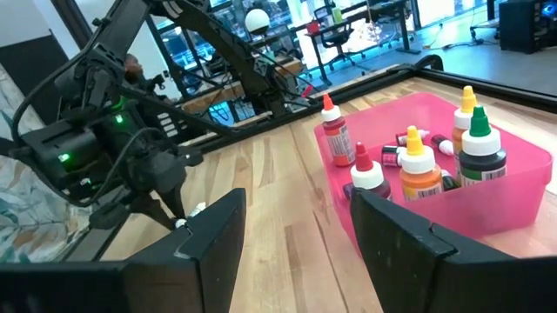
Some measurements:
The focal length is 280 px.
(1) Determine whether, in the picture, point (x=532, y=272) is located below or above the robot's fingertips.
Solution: below
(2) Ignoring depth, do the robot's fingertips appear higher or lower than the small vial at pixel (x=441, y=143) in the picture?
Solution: lower
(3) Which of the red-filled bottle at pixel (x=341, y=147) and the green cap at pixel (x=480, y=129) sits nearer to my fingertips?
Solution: the green cap
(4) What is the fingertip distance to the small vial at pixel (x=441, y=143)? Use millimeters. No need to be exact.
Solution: 357 mm
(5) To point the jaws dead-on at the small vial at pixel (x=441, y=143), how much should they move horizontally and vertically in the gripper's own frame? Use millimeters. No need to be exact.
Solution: 216 mm right and 63 mm down
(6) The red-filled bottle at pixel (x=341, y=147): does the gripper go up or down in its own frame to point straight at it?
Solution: down
